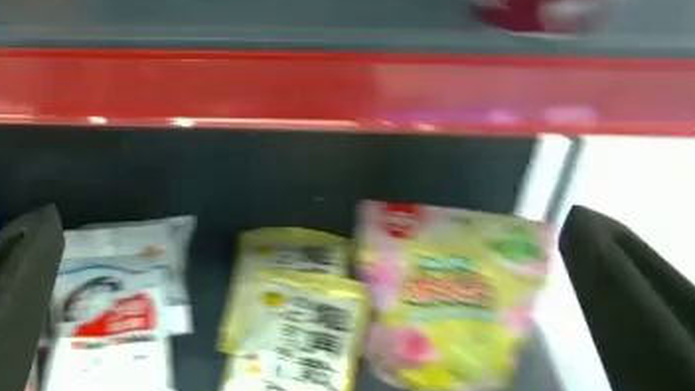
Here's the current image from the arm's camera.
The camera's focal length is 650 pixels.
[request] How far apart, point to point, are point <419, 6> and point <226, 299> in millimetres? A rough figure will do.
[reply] ~467 millimeters
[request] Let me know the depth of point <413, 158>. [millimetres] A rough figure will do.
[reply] I'd say 792 millimeters.
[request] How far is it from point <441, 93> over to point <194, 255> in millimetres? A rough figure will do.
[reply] roughly 514 millimeters
